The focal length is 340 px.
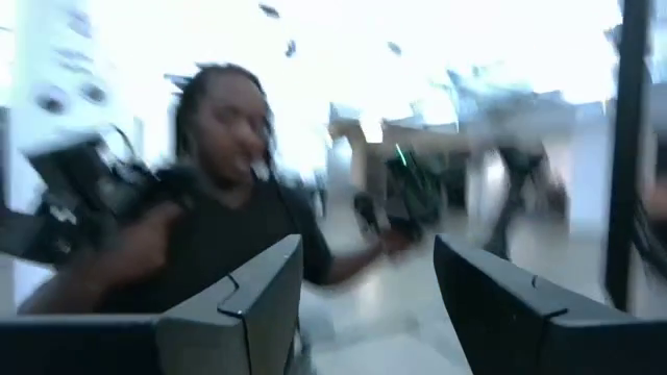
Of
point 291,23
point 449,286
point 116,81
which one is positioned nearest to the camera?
point 449,286

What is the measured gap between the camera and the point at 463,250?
0.090 m

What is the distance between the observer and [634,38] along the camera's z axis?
55.4 centimetres

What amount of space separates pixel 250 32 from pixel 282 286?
281.3cm

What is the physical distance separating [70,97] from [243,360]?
193.5 centimetres

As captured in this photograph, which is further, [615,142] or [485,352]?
[615,142]

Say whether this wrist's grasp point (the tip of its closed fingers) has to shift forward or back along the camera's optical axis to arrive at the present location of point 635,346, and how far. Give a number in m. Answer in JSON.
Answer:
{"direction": "back", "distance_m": 0.067}

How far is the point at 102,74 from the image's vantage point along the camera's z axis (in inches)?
64.34

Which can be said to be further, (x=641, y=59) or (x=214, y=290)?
(x=641, y=59)

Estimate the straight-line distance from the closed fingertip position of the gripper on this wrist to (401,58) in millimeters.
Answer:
3458

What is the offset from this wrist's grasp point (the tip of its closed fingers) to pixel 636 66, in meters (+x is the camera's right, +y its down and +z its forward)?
(0.491, -0.224, 0.447)

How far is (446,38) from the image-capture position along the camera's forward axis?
10.288ft

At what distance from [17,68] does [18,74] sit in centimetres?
2.6

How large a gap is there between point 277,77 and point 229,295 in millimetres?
2828

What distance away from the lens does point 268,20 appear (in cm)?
265.4

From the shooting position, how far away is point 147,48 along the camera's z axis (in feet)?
6.068

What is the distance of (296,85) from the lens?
111.71 inches

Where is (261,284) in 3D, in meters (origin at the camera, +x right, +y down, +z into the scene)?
(-0.016, 0.020, 0.070)

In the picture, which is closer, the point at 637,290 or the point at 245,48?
the point at 637,290

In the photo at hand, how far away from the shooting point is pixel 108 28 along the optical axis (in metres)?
1.704

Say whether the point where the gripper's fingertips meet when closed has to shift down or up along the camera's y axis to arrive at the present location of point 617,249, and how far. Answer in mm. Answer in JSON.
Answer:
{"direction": "down", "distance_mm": 89}

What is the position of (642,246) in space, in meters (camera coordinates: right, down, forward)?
(0.525, 0.098, 0.570)

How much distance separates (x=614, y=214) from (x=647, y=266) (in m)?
0.102

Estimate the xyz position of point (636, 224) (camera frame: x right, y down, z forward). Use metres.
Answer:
(0.518, 0.061, 0.574)

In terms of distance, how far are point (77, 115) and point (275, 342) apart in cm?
190.2

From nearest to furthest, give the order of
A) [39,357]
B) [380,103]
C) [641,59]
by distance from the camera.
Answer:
1. [39,357]
2. [641,59]
3. [380,103]

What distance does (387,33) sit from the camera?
318.4 centimetres
